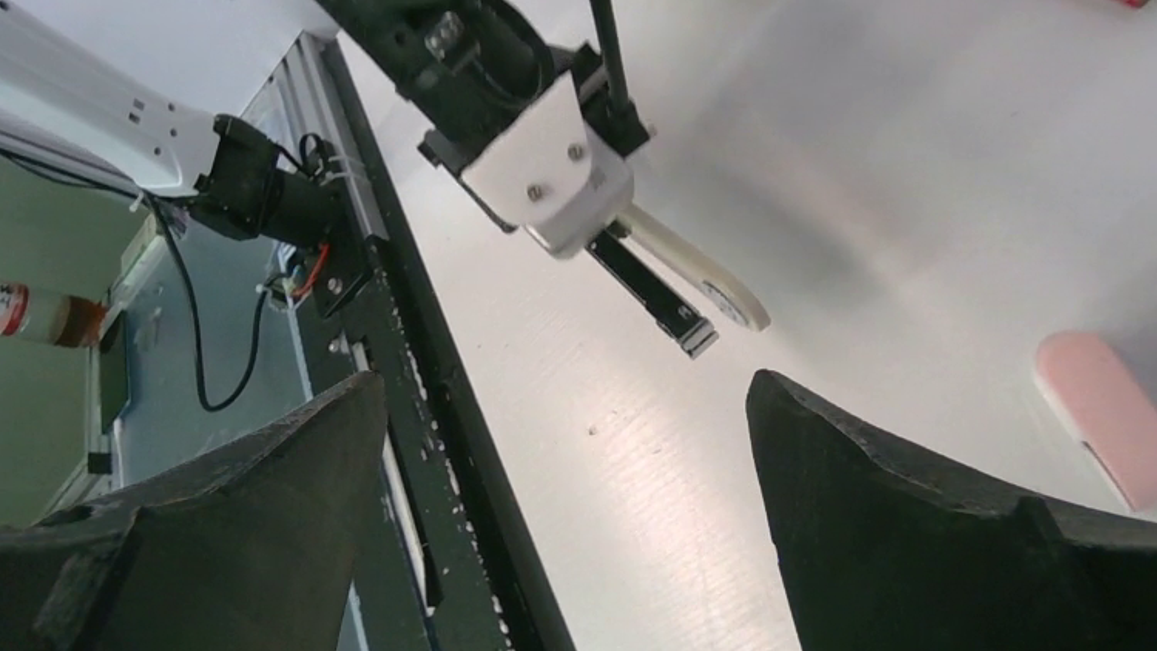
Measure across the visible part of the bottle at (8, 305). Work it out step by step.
Actual size: about 7.5 cm
Edge pixels: (3, 335), (13, 280)
Apparent size = sqrt((13 - 3)^2 + (335 - 280)^2) = 56 px
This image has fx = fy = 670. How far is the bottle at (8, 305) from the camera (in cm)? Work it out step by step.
Distance from the camera = focal length * actual size / apparent size = 670 * 7.5 / 56 = 89.7 cm
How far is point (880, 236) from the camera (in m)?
0.33
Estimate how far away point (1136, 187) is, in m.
0.27
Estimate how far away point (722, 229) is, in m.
0.38
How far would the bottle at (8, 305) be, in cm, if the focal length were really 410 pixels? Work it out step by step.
Distance from the camera = focal length * actual size / apparent size = 410 * 7.5 / 56 = 54.9 cm
